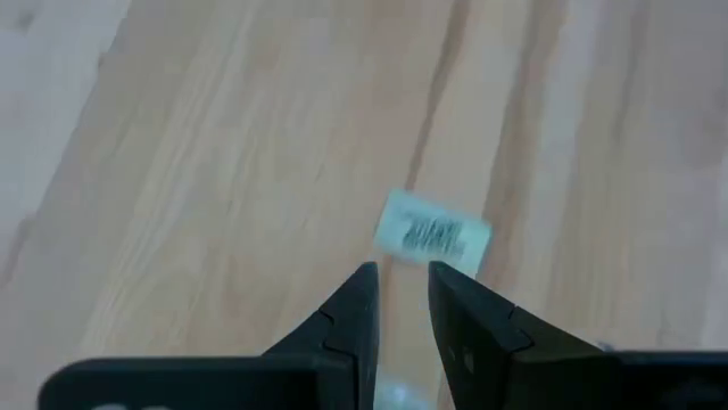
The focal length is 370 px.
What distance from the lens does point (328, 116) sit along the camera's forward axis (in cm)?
20.7

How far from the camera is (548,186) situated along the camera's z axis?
8.30 inches

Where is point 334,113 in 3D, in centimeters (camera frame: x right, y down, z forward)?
(-1.8, -5.4, 20.7)

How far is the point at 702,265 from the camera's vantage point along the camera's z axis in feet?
0.691

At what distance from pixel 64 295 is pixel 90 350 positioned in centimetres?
3.1

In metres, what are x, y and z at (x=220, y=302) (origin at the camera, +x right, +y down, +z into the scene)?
(-0.075, 0.048, 0.188)

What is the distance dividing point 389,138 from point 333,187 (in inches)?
1.65

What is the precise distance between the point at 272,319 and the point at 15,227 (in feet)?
0.456

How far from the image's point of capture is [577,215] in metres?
0.209

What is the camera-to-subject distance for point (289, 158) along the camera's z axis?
0.202 metres

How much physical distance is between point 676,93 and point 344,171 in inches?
8.32

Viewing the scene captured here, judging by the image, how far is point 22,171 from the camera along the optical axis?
0.623 feet

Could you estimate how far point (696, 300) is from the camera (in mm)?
207

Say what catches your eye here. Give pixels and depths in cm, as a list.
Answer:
- sachet (433, 232): 20.0 cm

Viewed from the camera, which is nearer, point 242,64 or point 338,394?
point 338,394

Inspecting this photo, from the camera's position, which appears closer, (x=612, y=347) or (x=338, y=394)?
(x=338, y=394)

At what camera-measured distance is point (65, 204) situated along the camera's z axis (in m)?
0.189

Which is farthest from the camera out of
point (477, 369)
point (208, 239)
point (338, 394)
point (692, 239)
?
point (692, 239)
